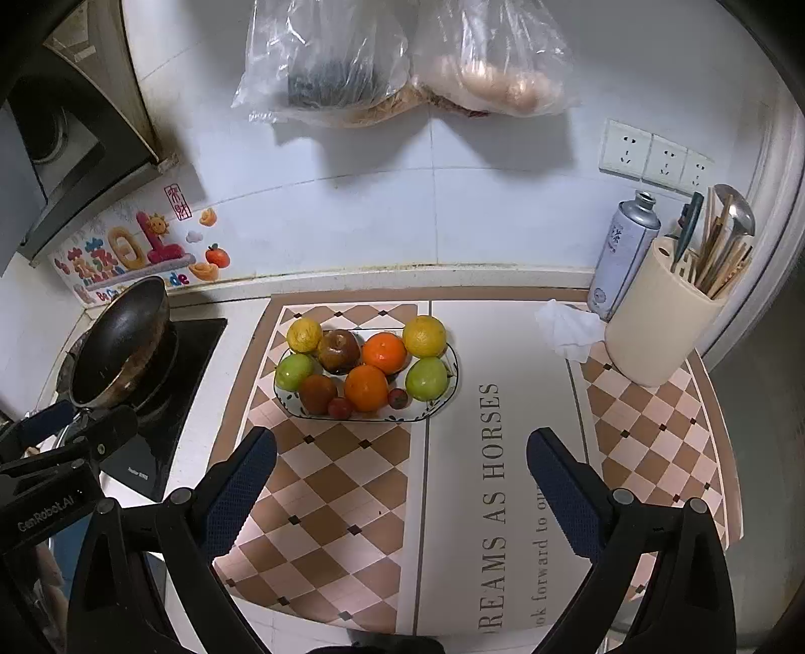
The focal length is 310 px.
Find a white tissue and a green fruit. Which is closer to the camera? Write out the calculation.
White tissue: at (571, 330), depth ≈ 46.6 cm
Green fruit: at (426, 380), depth ≈ 39.4 cm
Comparison: 39.4 < 46.6
Closer: green fruit
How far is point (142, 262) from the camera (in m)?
0.544
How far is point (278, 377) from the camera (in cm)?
42.2
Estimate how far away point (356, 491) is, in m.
0.362
